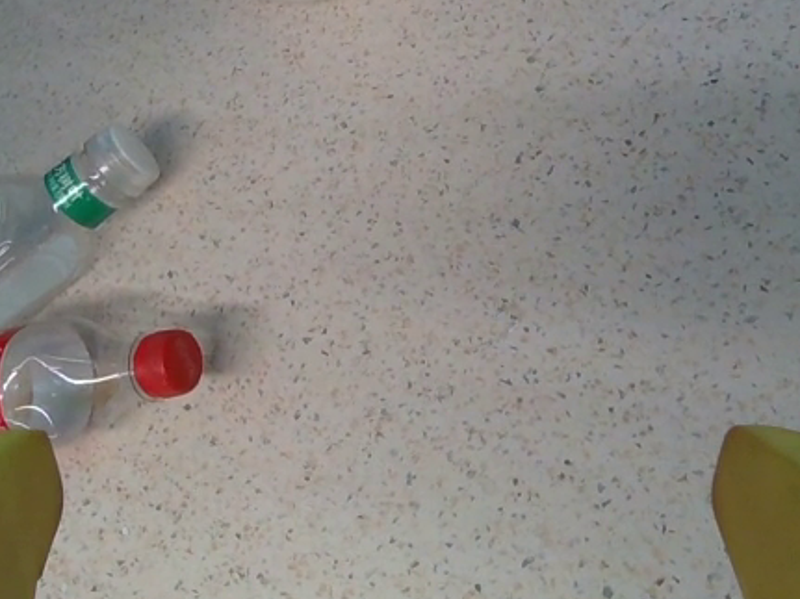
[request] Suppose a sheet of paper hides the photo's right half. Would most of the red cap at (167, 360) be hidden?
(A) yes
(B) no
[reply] B
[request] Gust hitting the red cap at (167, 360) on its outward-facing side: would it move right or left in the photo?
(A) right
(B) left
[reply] A
